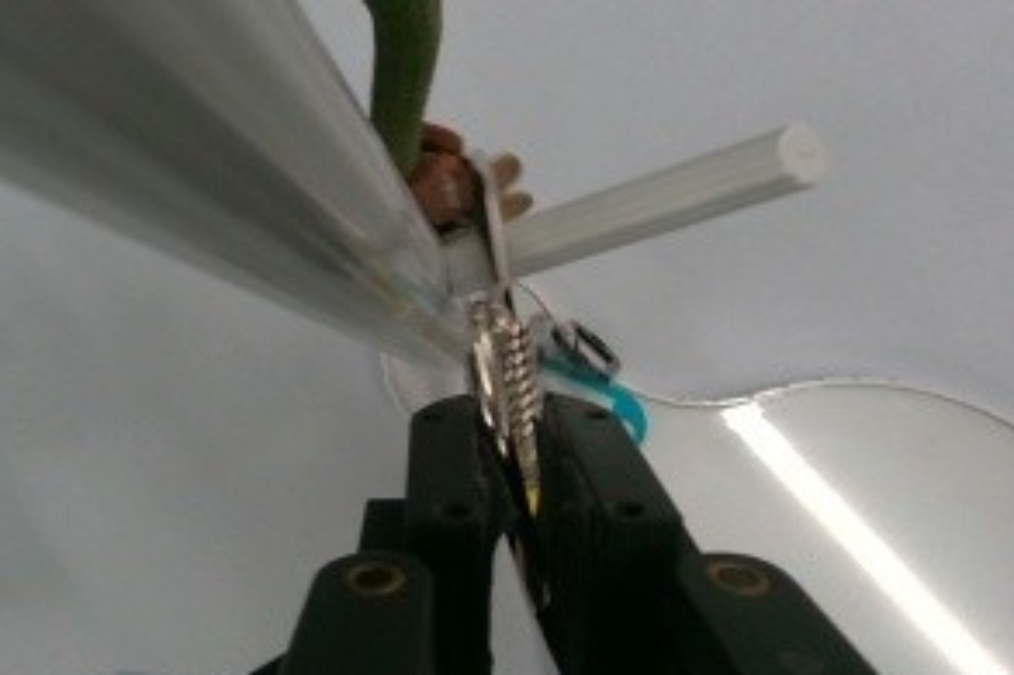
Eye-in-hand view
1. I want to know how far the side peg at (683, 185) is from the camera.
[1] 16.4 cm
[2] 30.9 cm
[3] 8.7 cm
3
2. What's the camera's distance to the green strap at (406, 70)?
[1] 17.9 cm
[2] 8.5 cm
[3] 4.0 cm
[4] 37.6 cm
2
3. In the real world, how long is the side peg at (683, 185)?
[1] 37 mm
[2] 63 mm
1
